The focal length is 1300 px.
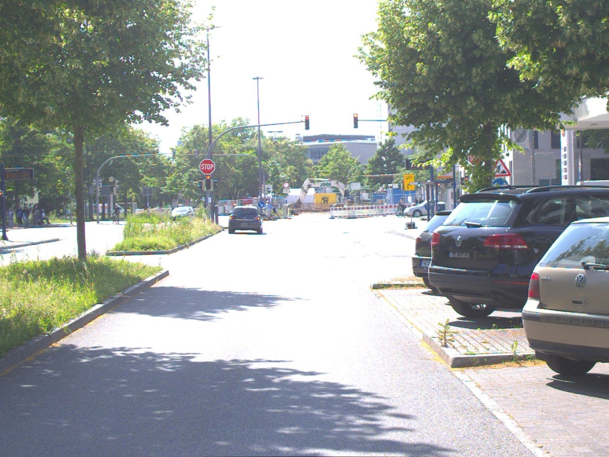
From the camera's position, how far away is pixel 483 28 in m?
23.9

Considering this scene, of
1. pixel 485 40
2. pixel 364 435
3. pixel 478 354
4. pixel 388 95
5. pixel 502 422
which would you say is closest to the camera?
pixel 364 435

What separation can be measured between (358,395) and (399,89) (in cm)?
1554

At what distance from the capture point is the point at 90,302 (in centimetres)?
1728

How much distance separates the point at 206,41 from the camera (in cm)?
2566

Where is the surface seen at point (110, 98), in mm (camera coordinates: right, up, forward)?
(-3545, 2351, 23787)

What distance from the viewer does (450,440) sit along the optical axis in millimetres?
8572

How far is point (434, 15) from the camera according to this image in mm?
23817

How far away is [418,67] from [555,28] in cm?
1122

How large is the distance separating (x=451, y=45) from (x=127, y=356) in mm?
12511

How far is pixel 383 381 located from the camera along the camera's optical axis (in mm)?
11344

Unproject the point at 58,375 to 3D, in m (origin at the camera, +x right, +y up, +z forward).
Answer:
(-2.21, -1.31, 11.74)

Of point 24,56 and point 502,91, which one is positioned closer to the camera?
point 24,56

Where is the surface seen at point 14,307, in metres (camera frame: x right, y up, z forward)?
(-3.46, -0.94, 15.56)

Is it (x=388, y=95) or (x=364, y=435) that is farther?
(x=388, y=95)

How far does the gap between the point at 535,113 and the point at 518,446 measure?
16.7 meters

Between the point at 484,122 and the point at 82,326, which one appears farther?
the point at 484,122

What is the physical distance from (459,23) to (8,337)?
13242 mm

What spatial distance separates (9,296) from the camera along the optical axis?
15774 mm

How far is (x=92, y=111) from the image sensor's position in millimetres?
24032

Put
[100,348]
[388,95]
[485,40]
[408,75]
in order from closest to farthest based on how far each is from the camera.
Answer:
[100,348], [485,40], [408,75], [388,95]

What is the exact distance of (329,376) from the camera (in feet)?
38.3

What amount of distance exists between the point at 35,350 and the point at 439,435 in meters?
5.30
